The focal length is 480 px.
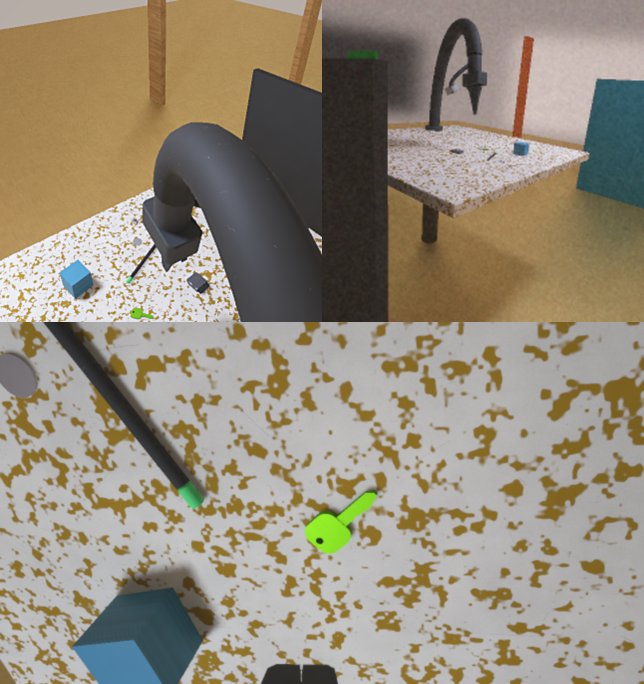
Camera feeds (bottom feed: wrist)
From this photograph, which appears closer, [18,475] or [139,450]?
[139,450]

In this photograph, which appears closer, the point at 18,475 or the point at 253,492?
the point at 253,492

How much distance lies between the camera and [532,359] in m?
0.183

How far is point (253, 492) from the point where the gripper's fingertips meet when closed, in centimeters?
14.5

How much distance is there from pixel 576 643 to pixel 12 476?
314mm

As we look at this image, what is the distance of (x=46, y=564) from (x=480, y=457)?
26.3cm

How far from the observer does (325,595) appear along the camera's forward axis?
10.35 inches

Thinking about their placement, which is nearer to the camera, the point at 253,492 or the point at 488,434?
the point at 488,434

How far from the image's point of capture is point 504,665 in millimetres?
260

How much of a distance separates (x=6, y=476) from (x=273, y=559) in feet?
0.519

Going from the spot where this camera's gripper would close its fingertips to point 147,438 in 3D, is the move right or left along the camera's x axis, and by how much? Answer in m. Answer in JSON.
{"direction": "left", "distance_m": 0.079}

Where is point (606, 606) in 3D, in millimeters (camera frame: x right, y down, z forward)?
(136, 49, 229)

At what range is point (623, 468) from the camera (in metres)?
0.196

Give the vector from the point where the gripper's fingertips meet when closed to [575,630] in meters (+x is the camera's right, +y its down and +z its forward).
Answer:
(0.130, 0.027, 0.135)

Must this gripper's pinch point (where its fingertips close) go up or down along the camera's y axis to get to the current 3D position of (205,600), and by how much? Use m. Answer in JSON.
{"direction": "down", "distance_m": 0.021}

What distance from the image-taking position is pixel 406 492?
222 millimetres

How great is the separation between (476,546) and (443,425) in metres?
0.063

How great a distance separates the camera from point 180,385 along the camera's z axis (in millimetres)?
220

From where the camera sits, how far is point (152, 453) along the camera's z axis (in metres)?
0.232

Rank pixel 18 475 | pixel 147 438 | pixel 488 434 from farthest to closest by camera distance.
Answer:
pixel 18 475 → pixel 147 438 → pixel 488 434

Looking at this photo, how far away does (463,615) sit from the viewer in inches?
9.83

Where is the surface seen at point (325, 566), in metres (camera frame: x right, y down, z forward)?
(0.002, 0.034, 0.253)

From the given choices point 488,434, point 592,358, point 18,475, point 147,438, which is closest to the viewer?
point 592,358

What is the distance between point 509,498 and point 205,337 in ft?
0.491

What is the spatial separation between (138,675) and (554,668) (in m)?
0.223

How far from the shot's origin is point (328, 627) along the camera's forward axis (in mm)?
274

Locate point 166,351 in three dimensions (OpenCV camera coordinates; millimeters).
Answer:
(-69, -67, 213)
